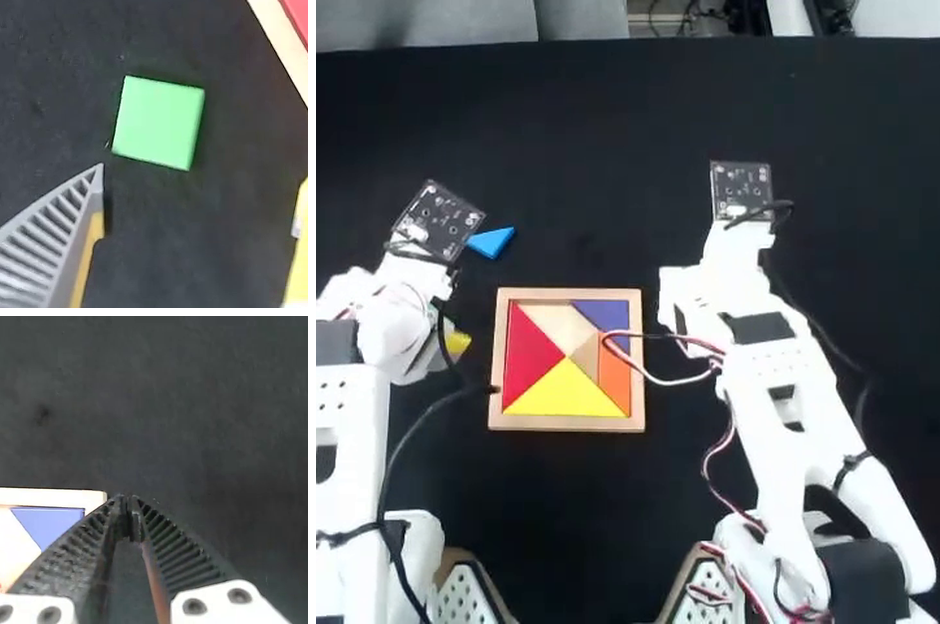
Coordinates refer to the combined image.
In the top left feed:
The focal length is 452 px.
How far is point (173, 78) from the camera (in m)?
0.200
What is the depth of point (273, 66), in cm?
18.7
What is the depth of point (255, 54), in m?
0.189
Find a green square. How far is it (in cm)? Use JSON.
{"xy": [158, 123], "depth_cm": 19.4}
